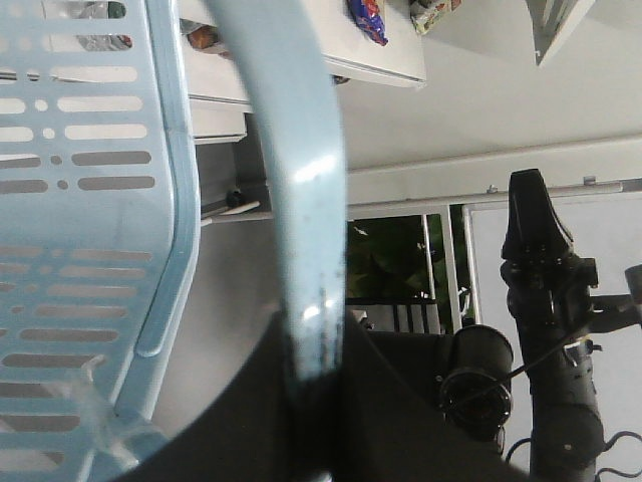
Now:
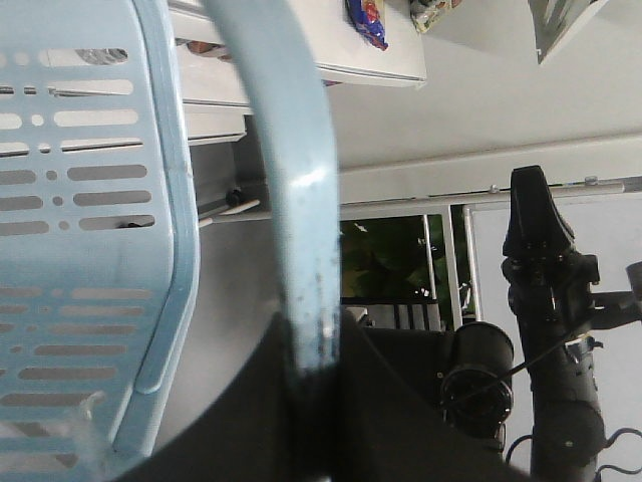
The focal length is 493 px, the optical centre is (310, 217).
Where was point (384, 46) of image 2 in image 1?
[384, 42]
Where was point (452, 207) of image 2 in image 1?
[452, 207]
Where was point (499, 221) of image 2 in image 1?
[498, 222]
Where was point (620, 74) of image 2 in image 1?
[618, 77]
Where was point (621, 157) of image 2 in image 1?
[620, 159]
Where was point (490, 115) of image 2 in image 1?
[489, 117]
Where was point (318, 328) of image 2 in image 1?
moved
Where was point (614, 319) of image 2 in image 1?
moved
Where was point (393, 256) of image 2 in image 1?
[393, 259]
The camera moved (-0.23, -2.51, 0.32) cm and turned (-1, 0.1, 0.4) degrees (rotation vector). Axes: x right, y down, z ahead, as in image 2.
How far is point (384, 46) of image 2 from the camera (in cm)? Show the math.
Same point in image 1: (384, 42)
Lens distortion: small
Without the rotation = (384, 42) rotated by (1, -0.1, -0.4) degrees = (382, 32)
Shift in y = 32 − 46 = -14 px
Pixels from centre = 32 − 217 = -185 px
Depth = (focal length × move down − pixels from centre × move ahead) / shift = (493 × (-2.51) − (-185) × 0.32) / (-14) = (-1237.43 − (-59.2)) / (-14) = -1178.23 / (-14) = 84.2 cm
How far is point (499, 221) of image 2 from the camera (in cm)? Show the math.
Same point in image 1: (498, 222)
Lens distortion: small
Without the rotation = (498, 222) rotated by (1, -0.1, -0.4) degrees = (497, 212)
Shift in y = 212 − 221 = -9 px, too small to triangulate
Depth by eye ≈ 119.0 cm
